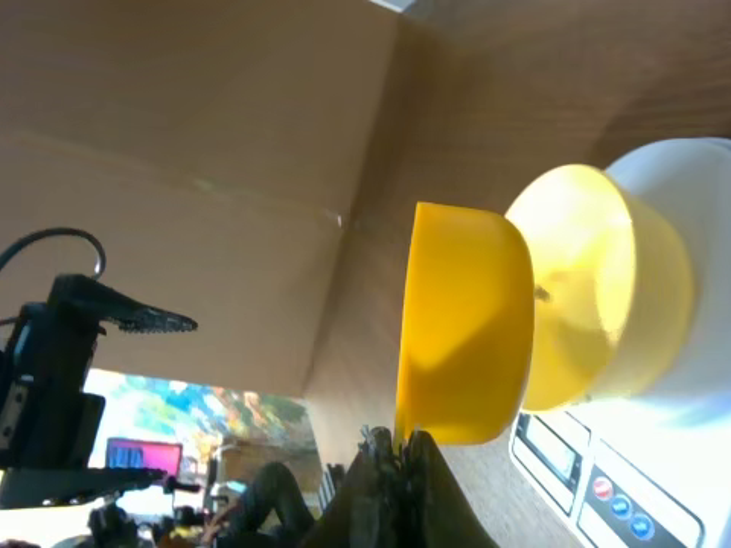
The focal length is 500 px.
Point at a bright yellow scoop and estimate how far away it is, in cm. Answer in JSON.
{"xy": [466, 326], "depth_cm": 10.8}
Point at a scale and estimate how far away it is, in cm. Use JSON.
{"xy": [646, 465], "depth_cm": 23.4}
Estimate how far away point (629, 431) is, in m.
0.246
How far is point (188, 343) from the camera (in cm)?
97.5
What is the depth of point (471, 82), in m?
0.575
